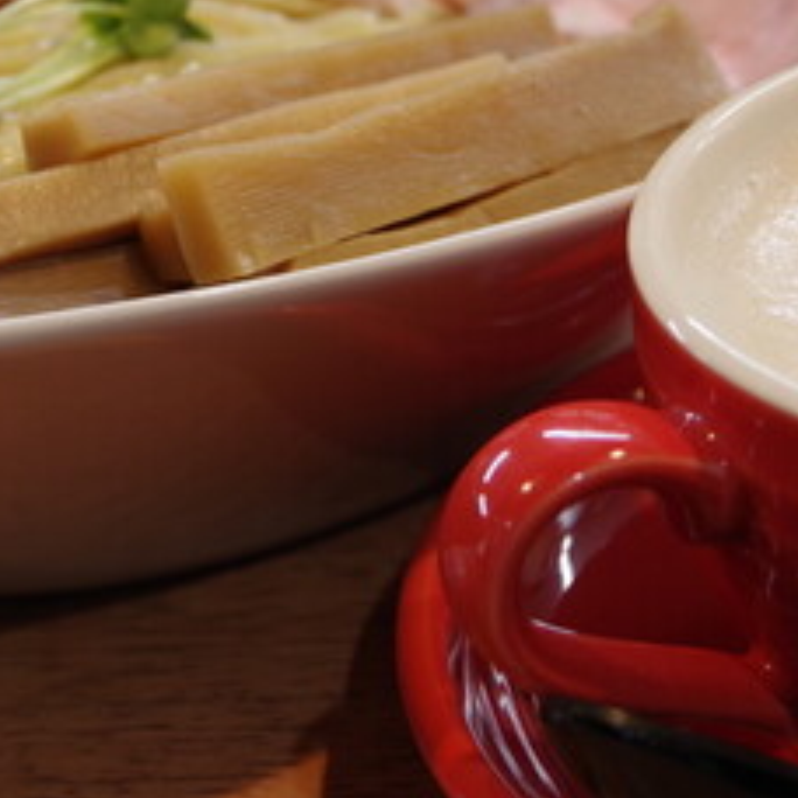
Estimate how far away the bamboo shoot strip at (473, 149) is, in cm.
37.8
